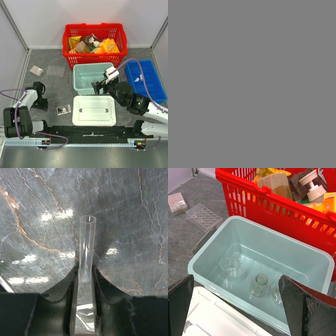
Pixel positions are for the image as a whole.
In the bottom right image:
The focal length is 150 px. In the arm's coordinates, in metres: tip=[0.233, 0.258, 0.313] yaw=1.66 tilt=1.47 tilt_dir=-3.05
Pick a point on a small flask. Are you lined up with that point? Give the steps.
Small flask: at (259, 283)
Spot straight below the gripper: (237, 329)
Offset right in the picture ≈ 0.059 m
Offset up in the picture ≈ 0.093 m
Picture right, in the arm's axes = (cos(yaw), sin(yaw)) = (cos(1.66), sin(1.66)) = (-0.089, 0.996)
Picture up, in the arm's axes = (-sin(yaw), cos(yaw)) = (-0.996, -0.089)
Move = offset right × picture right + offset up × picture up = 0.059 × (-0.089, 0.996) + 0.093 × (-0.996, -0.089) = (-0.098, 0.050) m
New position = tip + move = (0.233, 0.258) + (-0.098, 0.050) = (0.135, 0.308) m
Length of the move = √((-0.098)² + 0.050²) = 0.110 m
Lined up (within 0.02 m)? 0.110 ≥ 0.02, so no
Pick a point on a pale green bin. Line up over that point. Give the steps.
Pale green bin: at (315, 258)
Spot straight below the gripper: (237, 329)
Offset right in the picture ≈ 0.197 m
Offset up in the picture ≈ 0.142 m
Picture right, in the arm's axes = (cos(yaw), sin(yaw)) = (cos(1.66), sin(1.66)) = (-0.089, 0.996)
Picture up, in the arm's axes = (-sin(yaw), cos(yaw)) = (-0.996, -0.089)
Move = offset right × picture right + offset up × picture up = 0.197 × (-0.089, 0.996) + 0.142 × (-0.996, -0.089) = (-0.159, 0.184) m
New position = tip + move = (0.233, 0.258) + (-0.159, 0.184) = (0.074, 0.442) m
Length of the move = √((-0.159)² + 0.184²) = 0.243 m
Already lined up (within 0.02 m)? 0.243 ≥ 0.02, so no
